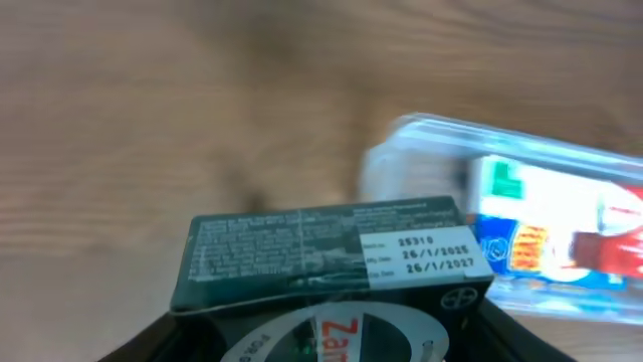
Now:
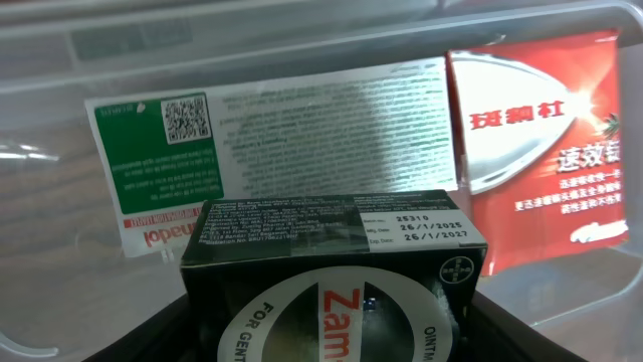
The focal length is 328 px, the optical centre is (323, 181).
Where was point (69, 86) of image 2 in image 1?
[425, 149]
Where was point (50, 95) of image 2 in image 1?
[417, 150]
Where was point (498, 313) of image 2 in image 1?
on the gripper
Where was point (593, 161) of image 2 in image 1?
out of view
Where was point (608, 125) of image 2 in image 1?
out of view
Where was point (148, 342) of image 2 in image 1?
on the gripper
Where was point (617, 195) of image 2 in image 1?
out of view
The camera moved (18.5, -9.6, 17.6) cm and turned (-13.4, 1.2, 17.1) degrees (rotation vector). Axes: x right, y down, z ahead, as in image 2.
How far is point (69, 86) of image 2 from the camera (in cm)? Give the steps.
Same point in image 1: (425, 149)
Lens distortion: small
Without the rotation = (425, 149) rotated by (13.4, -1.2, -17.1) degrees = (397, 40)
Parallax in x = 397 - 69 = 328 px
Pixels from centre = 397 - 323 = 74 px
Depth = (focal length * move right - pixels from centre * move ahead) / parallax = (328 * 18.5 - 74 * 17.6) / 328 = (6068 - 1302.4) / 328 = 4765.6 / 328 = 14.5 cm
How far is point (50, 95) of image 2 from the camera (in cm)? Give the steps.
Same point in image 1: (417, 150)
Lens distortion: small
Without the rotation = (417, 150) rotated by (13.4, -1.2, -17.1) degrees = (389, 43)
Parallax in x = 389 - 50 = 339 px
Pixels from centre = 389 - 323 = 66 px
Depth = (focal length * move right - pixels from centre * move ahead) / parallax = (328 * 18.5 - 66 * 17.6) / 339 = (6068 - 1161.6) / 339 = 4906.4 / 339 = 14.5 cm
